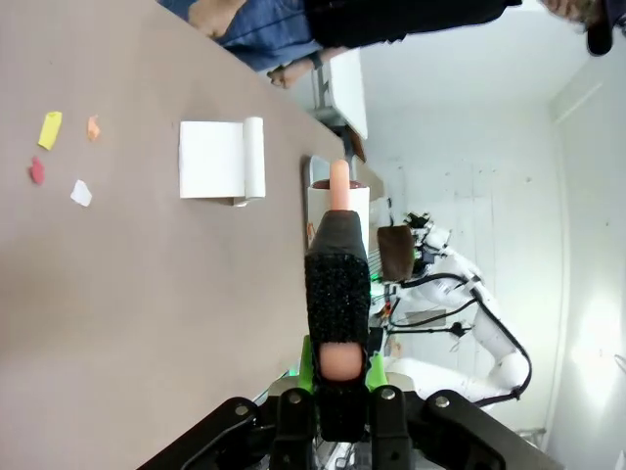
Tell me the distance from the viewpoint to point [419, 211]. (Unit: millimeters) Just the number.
3880

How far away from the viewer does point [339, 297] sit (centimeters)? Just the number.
9.3

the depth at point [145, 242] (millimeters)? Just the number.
374

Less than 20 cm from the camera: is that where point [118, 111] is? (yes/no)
no

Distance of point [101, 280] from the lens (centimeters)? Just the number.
31.1

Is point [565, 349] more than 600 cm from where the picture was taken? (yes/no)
no

